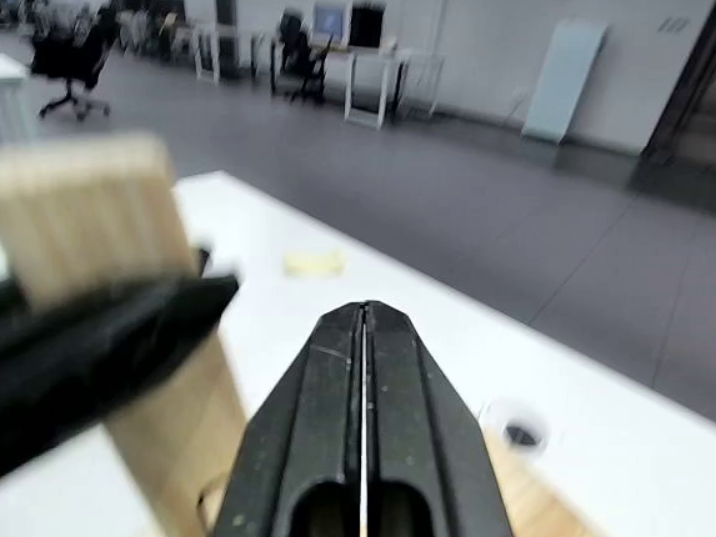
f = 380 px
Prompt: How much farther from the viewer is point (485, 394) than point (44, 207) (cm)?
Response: 25.6

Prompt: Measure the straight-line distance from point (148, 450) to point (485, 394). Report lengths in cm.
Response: 29.6

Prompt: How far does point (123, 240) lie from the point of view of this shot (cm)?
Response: 9.1

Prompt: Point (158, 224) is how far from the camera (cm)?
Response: 9.4

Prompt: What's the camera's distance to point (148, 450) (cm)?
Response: 10.8

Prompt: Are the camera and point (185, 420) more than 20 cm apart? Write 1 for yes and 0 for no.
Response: 0

